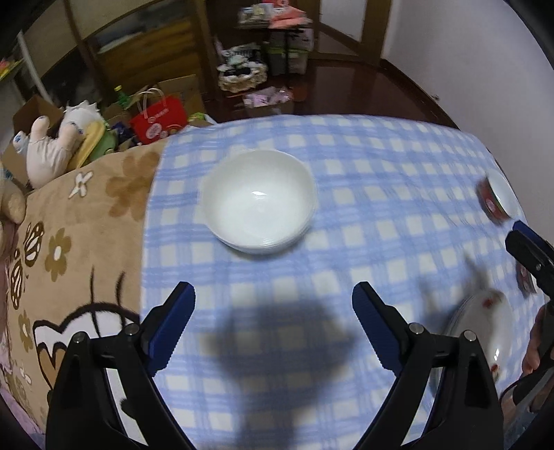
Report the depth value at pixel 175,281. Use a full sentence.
Seen from the camera, pixel 175,281 lies at a depth of 24.6 cm.

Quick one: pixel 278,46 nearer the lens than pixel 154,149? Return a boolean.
False

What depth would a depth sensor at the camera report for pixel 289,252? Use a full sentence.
The distance from the camera to pixel 289,252 comes out to 26.1 cm.

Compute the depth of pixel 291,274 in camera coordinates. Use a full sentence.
The distance from the camera to pixel 291,274 is 24.9 cm.

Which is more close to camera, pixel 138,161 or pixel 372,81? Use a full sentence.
From the camera's viewpoint, the closer of pixel 138,161 and pixel 372,81 is pixel 138,161.

